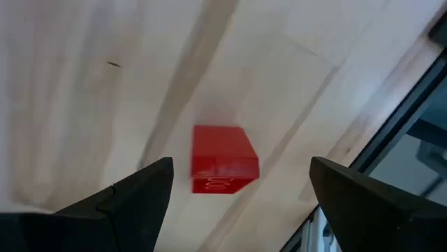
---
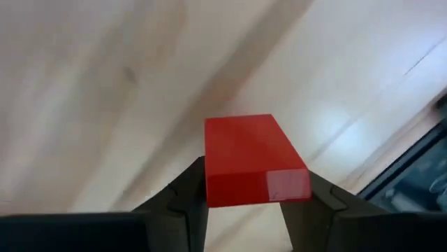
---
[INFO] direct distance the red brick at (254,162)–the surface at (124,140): 78 millimetres
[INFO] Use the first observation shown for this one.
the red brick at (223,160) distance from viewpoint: 106 millimetres
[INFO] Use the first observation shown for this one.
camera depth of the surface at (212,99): 137 millimetres
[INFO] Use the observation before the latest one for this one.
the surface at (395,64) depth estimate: 138 millimetres
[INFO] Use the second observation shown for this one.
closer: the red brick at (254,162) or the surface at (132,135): The red brick at (254,162)
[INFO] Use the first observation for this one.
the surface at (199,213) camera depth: 177 millimetres
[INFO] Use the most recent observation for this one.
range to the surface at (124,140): 119 millimetres
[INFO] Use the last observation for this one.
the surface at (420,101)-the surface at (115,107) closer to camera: The surface at (115,107)
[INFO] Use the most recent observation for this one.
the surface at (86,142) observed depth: 115 millimetres
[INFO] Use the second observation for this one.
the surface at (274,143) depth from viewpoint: 82 millimetres
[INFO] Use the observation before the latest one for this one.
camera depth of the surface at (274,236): 197 millimetres
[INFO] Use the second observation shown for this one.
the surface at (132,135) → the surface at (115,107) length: 17 millimetres
